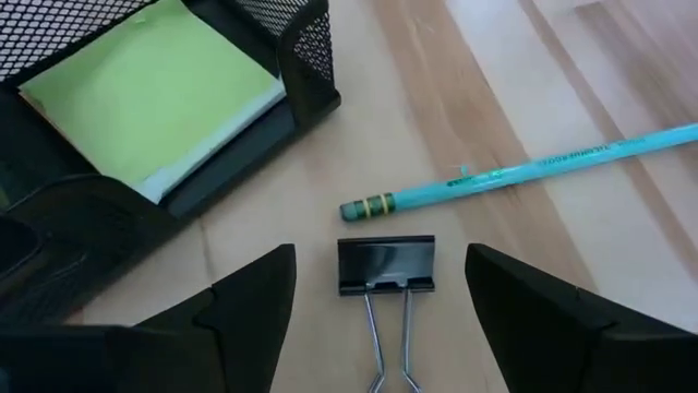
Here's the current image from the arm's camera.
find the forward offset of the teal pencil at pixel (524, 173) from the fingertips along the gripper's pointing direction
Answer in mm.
36 mm.
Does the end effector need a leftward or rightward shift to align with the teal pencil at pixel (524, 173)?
Right.
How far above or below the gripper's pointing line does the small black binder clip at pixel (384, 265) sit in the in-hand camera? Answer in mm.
Down by 9 mm.
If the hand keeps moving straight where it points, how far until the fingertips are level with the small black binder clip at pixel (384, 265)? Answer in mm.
13 mm.
